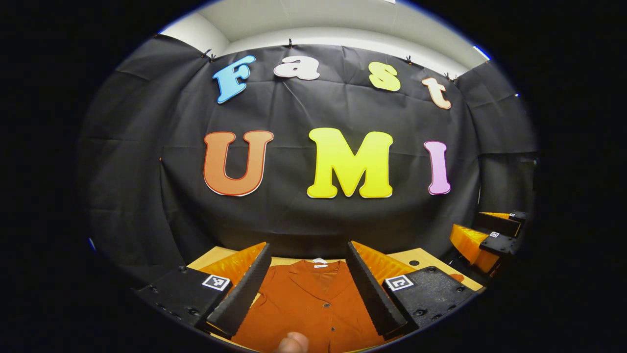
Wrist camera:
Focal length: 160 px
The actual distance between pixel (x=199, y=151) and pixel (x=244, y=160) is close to 23.6 centimeters.
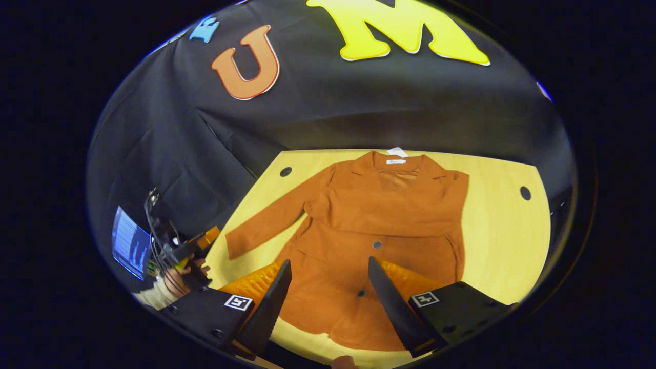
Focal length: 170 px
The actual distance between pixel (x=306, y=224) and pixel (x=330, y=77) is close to 43.5 centimeters.
